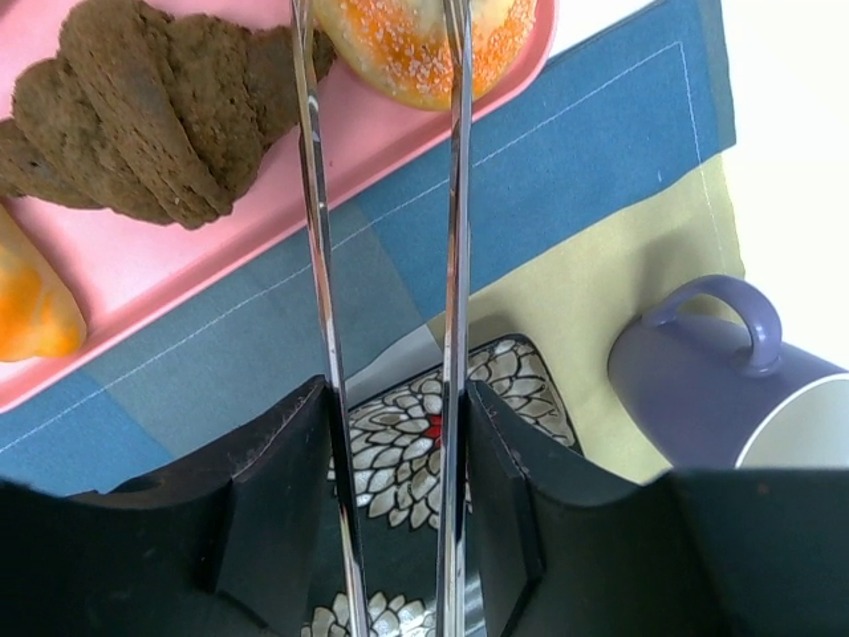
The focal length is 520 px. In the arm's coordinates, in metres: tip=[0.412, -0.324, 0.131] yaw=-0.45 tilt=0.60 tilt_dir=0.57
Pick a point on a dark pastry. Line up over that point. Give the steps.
Dark pastry: pixel (147, 120)
Where the gripper would land: (335, 290)
Offset right in the picture: about -0.060 m
Offset up in the picture: about 0.072 m
Picture right, in the arm's axes = (cos(yaw), sin(yaw)) = (cos(-0.45), sin(-0.45)) = (0.900, -0.435)
Picture up, in the arm's axes = (-sin(yaw), cos(yaw)) = (0.435, 0.900)
Move = offset right * picture right + offset up * picture up = -0.060 * (0.900, -0.435) + 0.072 * (0.435, 0.900) = (-0.023, 0.091) m
Target = tip + move = (0.412, -0.324) + (-0.023, 0.091) = (0.389, -0.233) m
Distance to move = sqrt((-0.023)^2 + 0.091^2) = 0.094 m
Already lined up (within 0.02 m)? 0.094 >= 0.02, so no
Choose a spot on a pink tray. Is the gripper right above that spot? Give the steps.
Pink tray: pixel (174, 266)
Where the gripper would land: (335, 290)
Offset right in the picture: about -0.065 m
Offset up in the picture: about 0.017 m
Picture right, in the arm's axes = (cos(yaw), sin(yaw)) = (cos(-0.45), sin(-0.45)) = (0.900, -0.435)
Picture up, in the arm's axes = (-sin(yaw), cos(yaw)) = (0.435, 0.900)
Move = offset right * picture right + offset up * picture up = -0.065 * (0.900, -0.435) + 0.017 * (0.435, 0.900) = (-0.051, 0.044) m
Target = tip + move = (0.412, -0.324) + (-0.051, 0.044) = (0.361, -0.280) m
Distance to move = sqrt((-0.051)^2 + 0.044^2) = 0.067 m
Lined up (within 0.02 m)? 0.067 >= 0.02, so no
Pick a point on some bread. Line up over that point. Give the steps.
Bread: pixel (391, 40)
Where the gripper would land: (335, 290)
Offset right in the picture: about 0.020 m
Offset up in the picture: about 0.097 m
Picture right, in the arm's axes = (cos(yaw), sin(yaw)) = (cos(-0.45), sin(-0.45)) = (0.900, -0.435)
Picture up, in the arm's axes = (-sin(yaw), cos(yaw)) = (0.435, 0.900)
Move = offset right * picture right + offset up * picture up = 0.020 * (0.900, -0.435) + 0.097 * (0.435, 0.900) = (0.060, 0.079) m
Target = tip + move = (0.412, -0.324) + (0.060, 0.079) = (0.472, -0.245) m
Distance to move = sqrt(0.060^2 + 0.079^2) = 0.099 m
Already lined up (within 0.02 m)? 0.099 >= 0.02, so no
